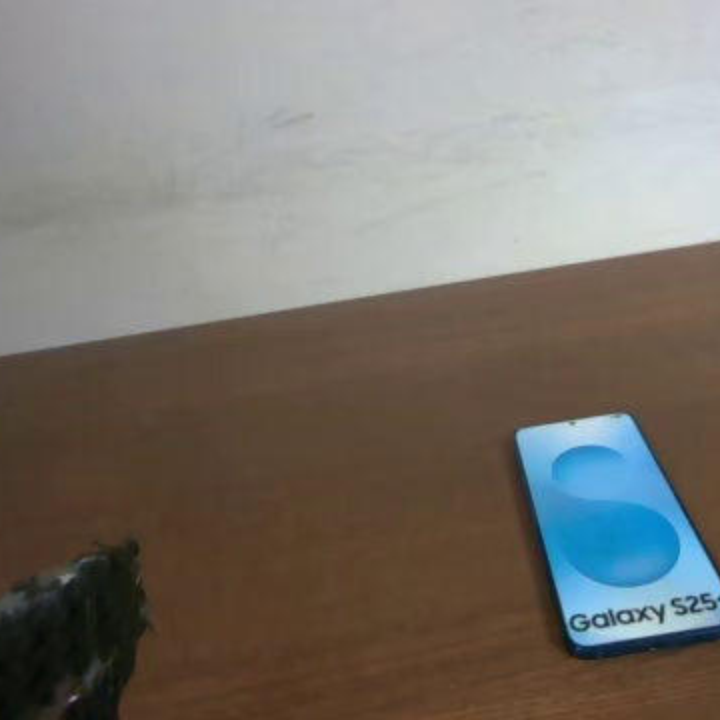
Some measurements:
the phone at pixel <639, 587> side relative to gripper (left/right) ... right
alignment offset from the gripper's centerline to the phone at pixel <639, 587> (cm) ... 8.6 to the right, 14.9 down
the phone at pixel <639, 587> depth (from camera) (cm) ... 29.4
